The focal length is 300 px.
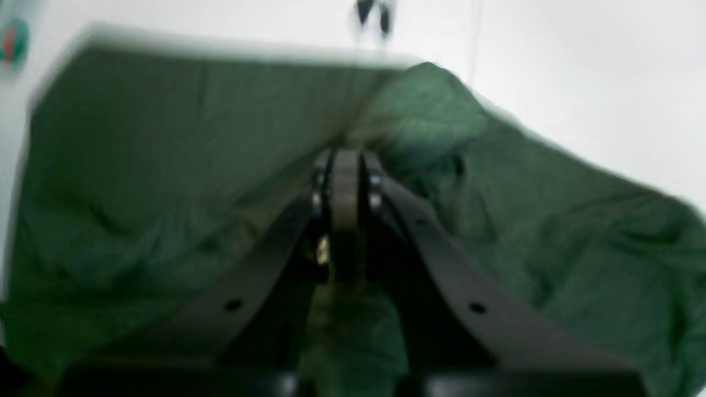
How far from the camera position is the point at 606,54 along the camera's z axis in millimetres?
211

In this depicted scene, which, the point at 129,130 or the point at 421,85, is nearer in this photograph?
the point at 421,85

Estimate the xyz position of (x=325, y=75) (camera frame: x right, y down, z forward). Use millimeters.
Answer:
(-23, -101, 248)

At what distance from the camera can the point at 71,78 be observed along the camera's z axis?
0.300m

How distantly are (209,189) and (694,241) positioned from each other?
36.1cm

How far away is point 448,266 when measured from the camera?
6.8cm

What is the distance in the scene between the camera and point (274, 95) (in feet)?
0.845

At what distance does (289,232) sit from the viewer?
0.262 feet

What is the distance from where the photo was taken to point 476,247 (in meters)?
0.206

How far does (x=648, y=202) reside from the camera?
198 mm

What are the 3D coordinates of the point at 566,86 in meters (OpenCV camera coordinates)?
(0.154, -0.081, 0.217)

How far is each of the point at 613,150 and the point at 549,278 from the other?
10.4cm

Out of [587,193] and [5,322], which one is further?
[5,322]

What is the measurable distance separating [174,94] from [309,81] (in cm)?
13.3

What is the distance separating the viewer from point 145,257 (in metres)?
0.260

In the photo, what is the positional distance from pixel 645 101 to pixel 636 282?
0.124m

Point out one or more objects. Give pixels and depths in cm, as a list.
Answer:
- t-shirt (165, 165): 27.9 cm
